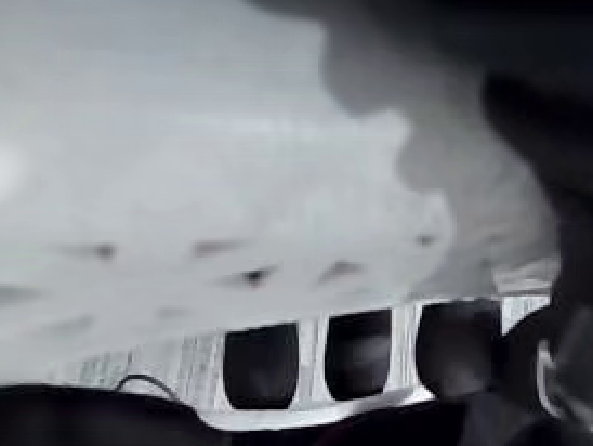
Prompt: whats closer to the camera pixel (139, 22) or pixel (394, 299)
Response: pixel (139, 22)

Prompt: So how far away from us is pixel (310, 161) in this picture in centimeters? A rough figure will do.
Response: roughly 6 centimeters

Prompt: Find the distance between pixel (31, 202) and the camera. Report lengths in centimeters. A rough figure will do.
Response: roughly 6 centimeters

Prompt: Quick one: depth of pixel (468, 172) in centimeters? A rough figure will do.
Response: roughly 7 centimeters

Prompt: What's the straight distance from pixel (371, 206) over to pixel (310, 161) in centimeters? A rough figure will do.
Response: roughly 1 centimeter

Prompt: how far pixel (431, 252) from pixel (31, 202)
Report lengths in centimeters. A rough figure will do.
Response: roughly 4 centimeters

Prompt: Between pixel (394, 299) and pixel (139, 22), how far is it in centimeters? A rough figure will do.
Response: roughly 5 centimeters

